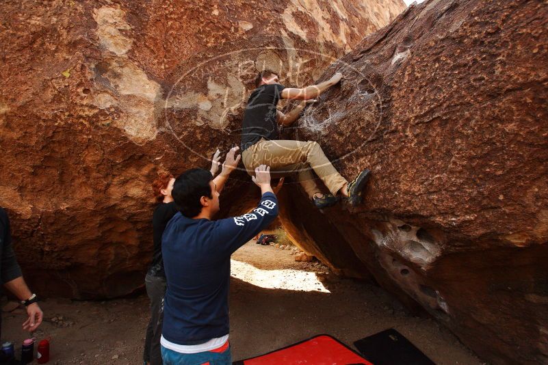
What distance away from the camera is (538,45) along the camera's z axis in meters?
1.64

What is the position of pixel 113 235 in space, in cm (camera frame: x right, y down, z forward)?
(-154, 51, 328)

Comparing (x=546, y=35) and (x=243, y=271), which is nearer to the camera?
(x=546, y=35)

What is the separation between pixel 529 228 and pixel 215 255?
1.59 m

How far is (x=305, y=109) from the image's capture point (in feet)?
10.00

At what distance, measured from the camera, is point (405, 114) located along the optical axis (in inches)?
84.1

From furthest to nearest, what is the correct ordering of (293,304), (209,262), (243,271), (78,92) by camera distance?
1. (243,271)
2. (293,304)
3. (78,92)
4. (209,262)

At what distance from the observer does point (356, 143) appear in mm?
2422

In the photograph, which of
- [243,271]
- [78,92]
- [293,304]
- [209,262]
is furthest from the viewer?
[243,271]

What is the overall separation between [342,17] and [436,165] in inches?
118

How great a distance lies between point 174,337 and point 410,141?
1.69 meters

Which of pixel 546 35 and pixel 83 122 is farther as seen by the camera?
pixel 83 122

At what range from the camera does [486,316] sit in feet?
7.95

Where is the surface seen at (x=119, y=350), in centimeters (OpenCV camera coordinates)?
(-138, 150, 306)

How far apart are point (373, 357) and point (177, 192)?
7.40 ft

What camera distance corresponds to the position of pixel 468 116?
185cm

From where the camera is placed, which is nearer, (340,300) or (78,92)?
(78,92)

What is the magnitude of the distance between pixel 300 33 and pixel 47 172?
2.68 m

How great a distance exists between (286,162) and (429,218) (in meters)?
1.03

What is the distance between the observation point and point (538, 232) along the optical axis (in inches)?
68.8

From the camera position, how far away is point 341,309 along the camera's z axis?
3.68 metres

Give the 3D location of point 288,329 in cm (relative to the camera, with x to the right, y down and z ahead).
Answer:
(14, 141, 330)

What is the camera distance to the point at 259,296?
400 centimetres
